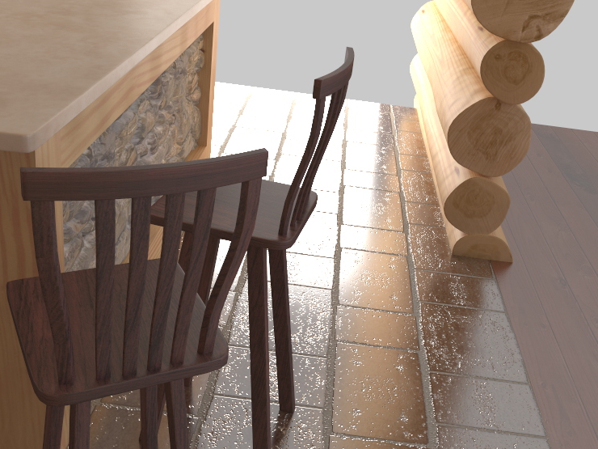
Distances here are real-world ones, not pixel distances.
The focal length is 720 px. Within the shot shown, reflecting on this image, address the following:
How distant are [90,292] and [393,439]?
4.42ft

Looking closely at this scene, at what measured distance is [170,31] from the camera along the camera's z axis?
2359 millimetres

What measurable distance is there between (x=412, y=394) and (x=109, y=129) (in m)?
1.49

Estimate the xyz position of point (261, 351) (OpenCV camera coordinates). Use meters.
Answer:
(-0.11, 0.38, 2.18)

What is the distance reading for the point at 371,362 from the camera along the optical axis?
9.56 ft

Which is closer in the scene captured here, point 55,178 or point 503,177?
point 55,178

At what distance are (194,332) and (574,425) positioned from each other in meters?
1.79

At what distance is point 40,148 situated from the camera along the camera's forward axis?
1795 millimetres

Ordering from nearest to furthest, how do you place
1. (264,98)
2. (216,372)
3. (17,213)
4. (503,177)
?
1. (17,213)
2. (216,372)
3. (503,177)
4. (264,98)

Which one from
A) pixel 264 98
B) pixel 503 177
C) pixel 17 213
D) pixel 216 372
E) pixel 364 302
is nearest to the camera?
pixel 17 213

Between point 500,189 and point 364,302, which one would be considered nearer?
point 364,302

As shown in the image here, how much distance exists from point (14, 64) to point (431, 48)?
3533 millimetres

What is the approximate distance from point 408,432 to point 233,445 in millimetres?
625

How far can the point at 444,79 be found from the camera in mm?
4049

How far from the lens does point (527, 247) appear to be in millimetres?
3978

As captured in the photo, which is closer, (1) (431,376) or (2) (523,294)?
(1) (431,376)

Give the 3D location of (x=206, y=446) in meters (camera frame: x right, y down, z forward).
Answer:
(-0.31, 0.74, 2.42)

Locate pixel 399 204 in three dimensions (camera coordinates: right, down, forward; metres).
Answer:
(0.61, -0.12, 4.32)

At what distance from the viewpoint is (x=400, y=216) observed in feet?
13.7

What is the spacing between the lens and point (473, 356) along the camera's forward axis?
9.92 ft

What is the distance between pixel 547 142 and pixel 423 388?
11.5ft

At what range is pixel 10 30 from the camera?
6.72ft

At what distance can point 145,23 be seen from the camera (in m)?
2.33
